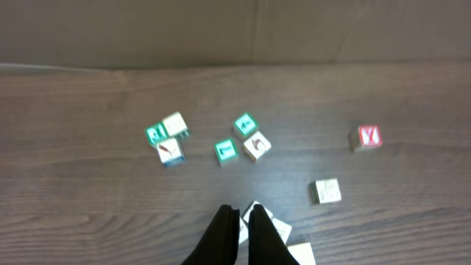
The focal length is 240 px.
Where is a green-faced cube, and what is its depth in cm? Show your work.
Position in the image: (246, 124)
Edges: (238, 118), (251, 134)
Size in the image = √((251 − 238)² + (134 − 118)²) = 21 px
Real size ≈ 3.1 cm
Distance = focal length × real size ÷ size in the image = 240 × 3.1 ÷ 21 = 35.4 cm
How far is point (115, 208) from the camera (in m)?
0.360
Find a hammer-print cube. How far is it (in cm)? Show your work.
Position in the image: (324, 188)
Edges: (312, 193), (339, 189)
Size in the image = √((339 − 312)² + (193 − 189)²) = 27 px
Real size ≈ 3.7 cm
Distance = focal length × real size ÷ size in the image = 240 × 3.7 ÷ 27 = 32.9 cm
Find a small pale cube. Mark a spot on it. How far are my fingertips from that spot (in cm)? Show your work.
Where the fingertips would meet: at (233, 217), depth ≈ 9.5 cm
Small pale cube: at (257, 146), depth ≈ 35.4 cm
Ahead = object depth − fingertip depth = 35.4 − 9.5 = 25.9 cm
Right of the fingertips ≈ 3.3 cm
Down from the fingertips ≈ -1.4 cm
Total distance = √(ahead² + right² + down²) = √(25.9² + 3.3² + (-1.4)²) = 26.1 cm
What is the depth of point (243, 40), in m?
0.385
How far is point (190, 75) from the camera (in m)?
0.433
